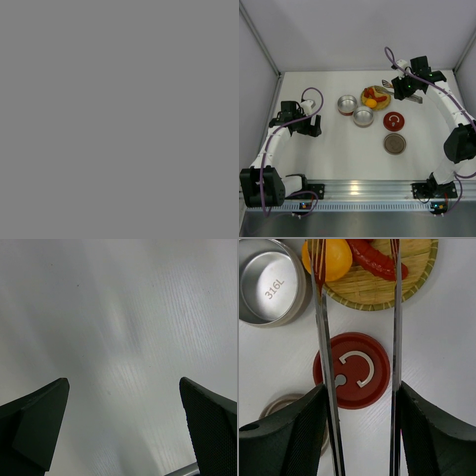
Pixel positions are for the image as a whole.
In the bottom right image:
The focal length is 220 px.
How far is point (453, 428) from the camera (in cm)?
7.3
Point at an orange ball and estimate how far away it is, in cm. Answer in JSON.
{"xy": [335, 255], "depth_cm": 27.0}
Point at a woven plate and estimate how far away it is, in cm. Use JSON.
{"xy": [415, 288], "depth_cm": 29.5}
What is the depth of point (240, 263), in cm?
30.3
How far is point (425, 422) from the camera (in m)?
0.081
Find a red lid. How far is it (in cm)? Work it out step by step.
Position in the image: (356, 375)
Edge pixels: (357, 332), (365, 406)
Apparent span = sqrt((365 - 357)^2 + (406 - 332)^2) = 74 px
Real span: about 11.0 cm
Depth = focal length * real span / apparent span = 220 * 11.0 / 74 = 32.7 cm
